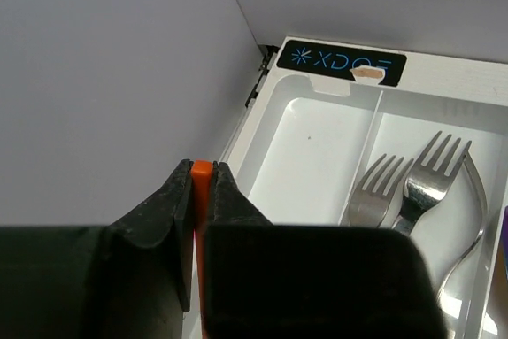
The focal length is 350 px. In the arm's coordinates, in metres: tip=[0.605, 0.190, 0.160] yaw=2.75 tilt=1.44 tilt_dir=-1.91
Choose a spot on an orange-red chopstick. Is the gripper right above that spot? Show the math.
Orange-red chopstick: pixel (201, 173)
Going straight down, the gripper lands at: (274, 243)
Offset right in the picture ≈ 0.008 m (measured in the arm's xy plane; from this camera angle, the point appears left of the landing spot)
Offset up in the picture ≈ -0.013 m (measured in the arm's xy plane; from this camera angle, the point appears above the landing spot)
Picture right, in the arm's axes = (cos(yaw), sin(yaw)) = (cos(2.75), sin(2.75)) = (-0.924, 0.382)
Picture up, in the arm's axes = (-sin(yaw), cos(yaw)) = (-0.382, -0.924)
Move = offset right * picture right + offset up * picture up = 0.008 * (-0.924, 0.382) + (-0.013) * (-0.382, -0.924) = (-0.002, 0.015) m
Goal = tip + move = (0.605, 0.190) + (-0.002, 0.015) = (0.603, 0.205) m
Distance to move = sqrt((-0.002)^2 + 0.015^2) = 0.015 m
Lined up (within 0.02 m)? 0.015 < 0.02, so yes
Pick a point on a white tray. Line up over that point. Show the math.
White tray: pixel (296, 104)
Going straight down, the gripper lands at: (274, 243)
Offset right in the picture ≈ 0.030 m
Offset up in the picture ≈ 0.117 m
Picture right, in the arm's axes = (cos(yaw), sin(yaw)) = (cos(2.75), sin(2.75)) = (-0.924, 0.382)
Picture up, in the arm's axes = (-sin(yaw), cos(yaw)) = (-0.382, -0.924)
Move = offset right * picture right + offset up * picture up = 0.030 * (-0.924, 0.382) + 0.117 * (-0.382, -0.924) = (-0.072, -0.097) m
Goal = tip + move = (0.605, 0.190) + (-0.072, -0.097) = (0.533, 0.093) m
Distance to move = sqrt((-0.072)^2 + (-0.097)^2) = 0.121 m
Lined up already (within 0.02 m)? 0.121 >= 0.02, so no
